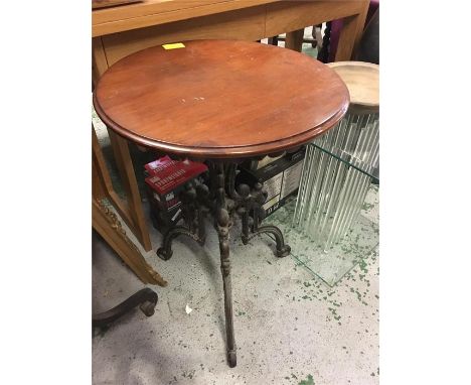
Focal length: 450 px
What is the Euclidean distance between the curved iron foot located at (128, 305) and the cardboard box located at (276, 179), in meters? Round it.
Best guess: 0.65 m.
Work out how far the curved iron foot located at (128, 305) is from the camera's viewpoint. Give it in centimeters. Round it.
It's roughly 128 cm from the lens.
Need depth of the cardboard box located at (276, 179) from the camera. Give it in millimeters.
1560 mm or so.
